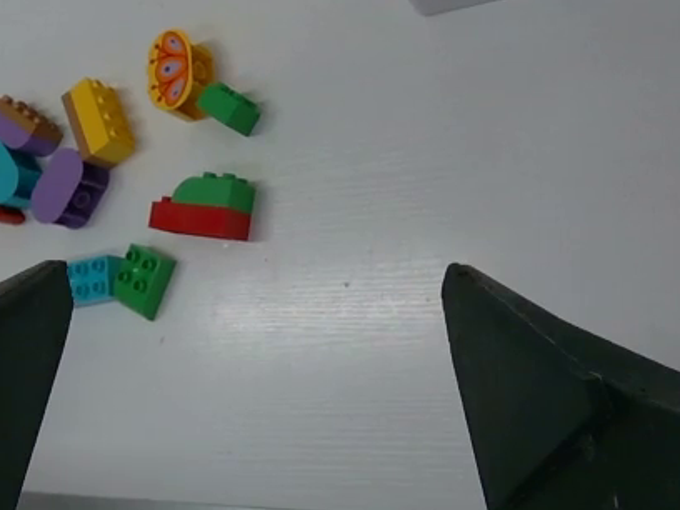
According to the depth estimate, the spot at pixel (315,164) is 44 cm from the camera.
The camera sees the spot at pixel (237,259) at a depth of 45 cm.
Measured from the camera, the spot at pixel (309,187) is 44 cm away.
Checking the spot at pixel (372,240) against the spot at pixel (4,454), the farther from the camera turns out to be the spot at pixel (372,240).
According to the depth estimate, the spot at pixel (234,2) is 48 cm from the camera.
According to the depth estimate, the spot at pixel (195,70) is 45 cm from the camera.
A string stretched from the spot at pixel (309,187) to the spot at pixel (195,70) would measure 12 cm.
